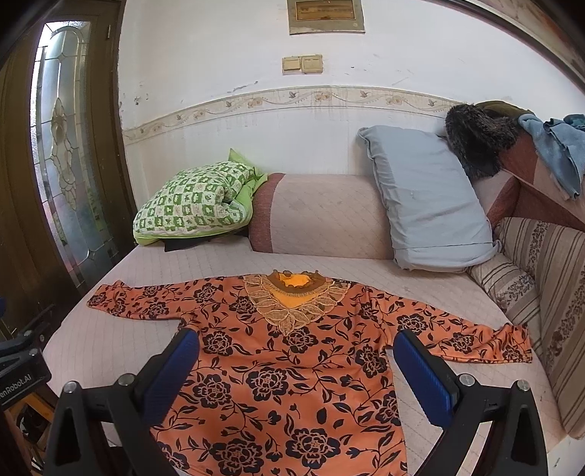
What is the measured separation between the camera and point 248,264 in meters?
0.738

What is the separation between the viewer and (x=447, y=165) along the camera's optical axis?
2.243 feet

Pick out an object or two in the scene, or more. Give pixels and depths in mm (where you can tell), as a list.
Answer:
- grey-blue pillow [427,201]: 611 mm
- striped cushion [549,296]
- orange floral blouse [286,357]: 408 mm
- pale quilted mattress [199,262]: 740 mm
- green checked pillow [193,203]: 703 mm
- pink bolster [321,216]: 771 mm

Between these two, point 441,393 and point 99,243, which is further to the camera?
point 99,243

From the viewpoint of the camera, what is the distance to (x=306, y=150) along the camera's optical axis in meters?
0.970

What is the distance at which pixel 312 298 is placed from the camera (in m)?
0.561

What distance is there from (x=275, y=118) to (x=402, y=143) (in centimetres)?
54.0

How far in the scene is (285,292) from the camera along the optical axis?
583mm

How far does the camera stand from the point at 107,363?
0.358 meters

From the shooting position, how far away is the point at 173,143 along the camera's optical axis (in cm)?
105.6

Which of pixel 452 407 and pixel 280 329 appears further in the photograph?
pixel 280 329

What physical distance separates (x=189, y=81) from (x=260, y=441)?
1.350 m

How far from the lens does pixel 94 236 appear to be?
89.7 cm

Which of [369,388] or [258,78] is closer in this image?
[369,388]

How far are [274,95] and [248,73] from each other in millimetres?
174

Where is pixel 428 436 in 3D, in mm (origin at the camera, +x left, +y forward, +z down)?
(-226, 229, 317)

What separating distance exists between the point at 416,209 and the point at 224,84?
96.4 cm

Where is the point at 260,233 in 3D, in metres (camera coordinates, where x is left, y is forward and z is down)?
(0.112, 0.821, -0.015)
